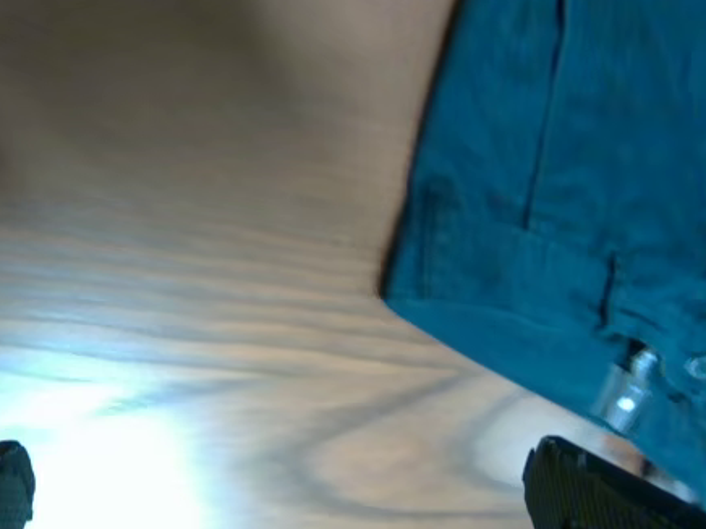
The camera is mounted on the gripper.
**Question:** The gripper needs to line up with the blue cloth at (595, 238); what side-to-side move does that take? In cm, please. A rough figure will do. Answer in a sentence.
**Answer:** With respect to the gripper tips, the lateral displacement of the blue cloth at (595, 238) is 16 cm right.

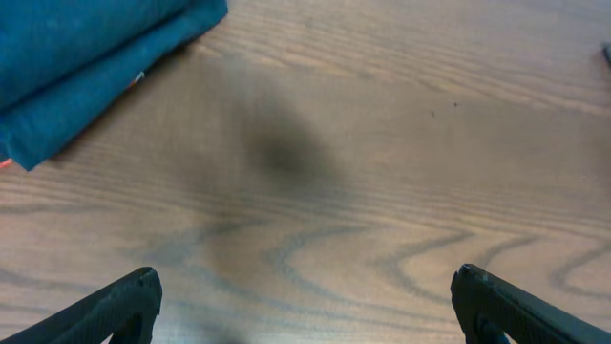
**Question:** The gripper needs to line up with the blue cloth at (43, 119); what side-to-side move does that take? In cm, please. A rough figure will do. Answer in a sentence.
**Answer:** With respect to the gripper tips, the lateral displacement of the blue cloth at (43, 119) is 20 cm left.

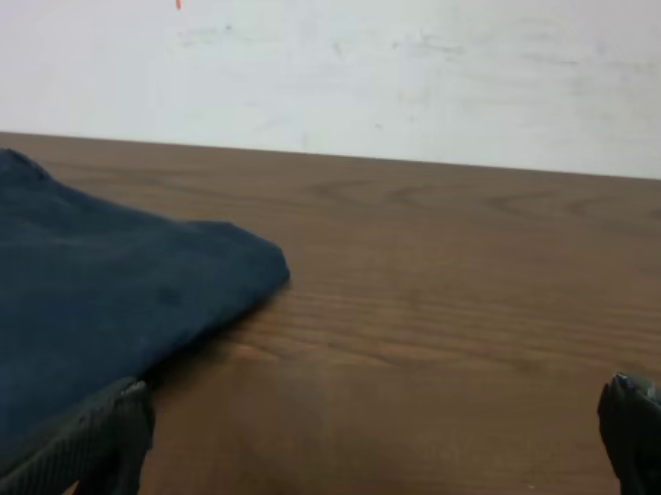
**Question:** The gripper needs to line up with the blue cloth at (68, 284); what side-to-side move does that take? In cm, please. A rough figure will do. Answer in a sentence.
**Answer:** With respect to the gripper tips, the lateral displacement of the blue cloth at (68, 284) is 17 cm left.

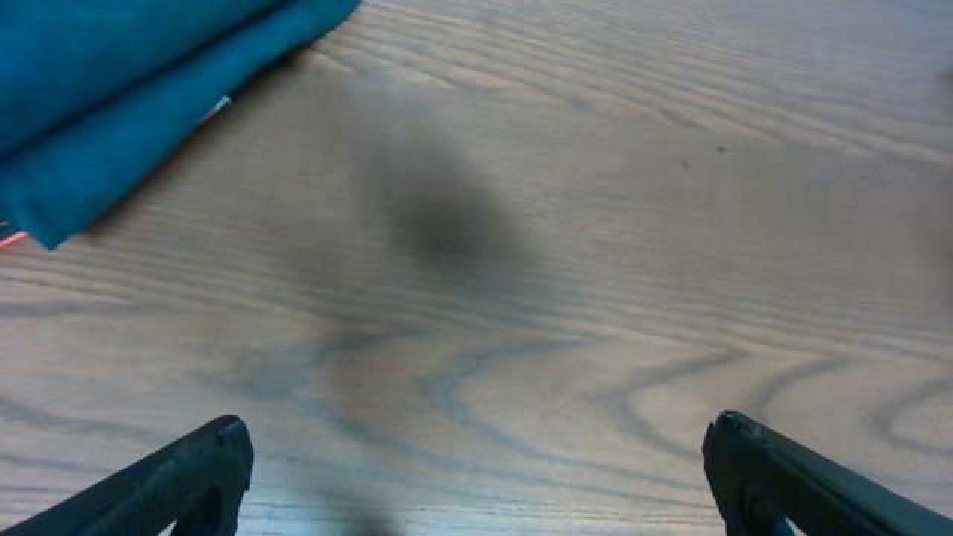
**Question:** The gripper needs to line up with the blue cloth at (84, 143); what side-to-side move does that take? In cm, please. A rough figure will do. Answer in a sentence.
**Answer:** With respect to the gripper tips, the lateral displacement of the blue cloth at (84, 143) is 19 cm left.

